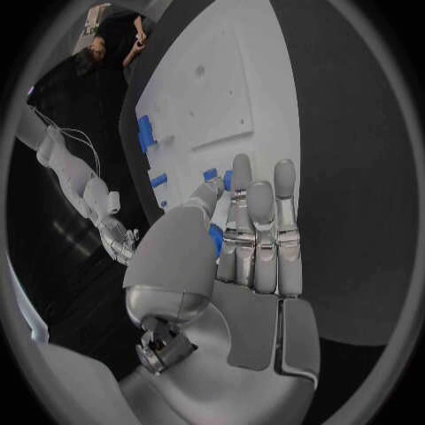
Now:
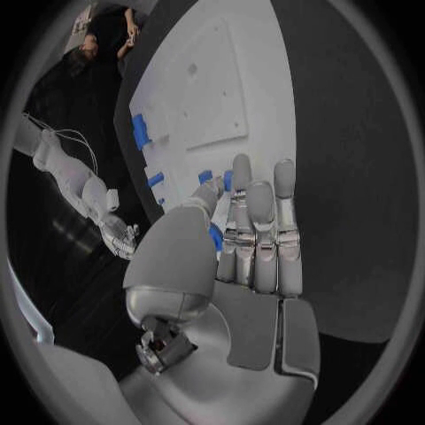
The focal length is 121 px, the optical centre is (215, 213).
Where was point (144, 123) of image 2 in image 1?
[150, 124]
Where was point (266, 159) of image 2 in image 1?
[270, 156]
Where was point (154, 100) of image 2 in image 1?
[161, 101]
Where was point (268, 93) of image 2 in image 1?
[272, 92]
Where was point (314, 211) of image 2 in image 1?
[319, 207]
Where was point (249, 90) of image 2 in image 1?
[254, 90]
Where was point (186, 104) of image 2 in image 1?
[192, 104]
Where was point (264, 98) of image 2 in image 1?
[268, 97]
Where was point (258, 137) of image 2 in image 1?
[262, 134]
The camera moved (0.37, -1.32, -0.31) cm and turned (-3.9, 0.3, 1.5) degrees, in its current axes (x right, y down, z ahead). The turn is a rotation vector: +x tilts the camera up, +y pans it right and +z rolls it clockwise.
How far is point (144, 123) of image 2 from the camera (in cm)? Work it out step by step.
In image 1: (150, 124)
Lens distortion: too large to triangulate
Estimated depth ≈ 21.7 cm
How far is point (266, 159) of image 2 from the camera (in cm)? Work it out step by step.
In image 1: (270, 156)
Lens distortion: too large to triangulate
Estimated depth ≈ 11.8 cm
